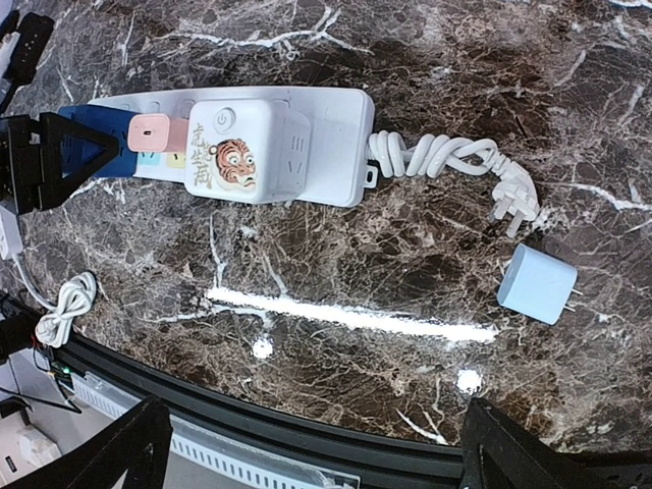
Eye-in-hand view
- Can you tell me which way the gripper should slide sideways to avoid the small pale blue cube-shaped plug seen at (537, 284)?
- Left.
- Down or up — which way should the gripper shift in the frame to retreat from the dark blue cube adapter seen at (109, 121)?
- Down.
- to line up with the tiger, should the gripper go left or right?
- Left.
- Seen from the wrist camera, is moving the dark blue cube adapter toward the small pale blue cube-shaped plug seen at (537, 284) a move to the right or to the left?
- Right.
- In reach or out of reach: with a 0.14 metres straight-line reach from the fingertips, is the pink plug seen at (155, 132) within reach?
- No.
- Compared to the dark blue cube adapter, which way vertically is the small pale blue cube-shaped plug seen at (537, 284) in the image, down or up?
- Down.
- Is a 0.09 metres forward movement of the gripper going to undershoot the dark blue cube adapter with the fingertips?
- Yes.
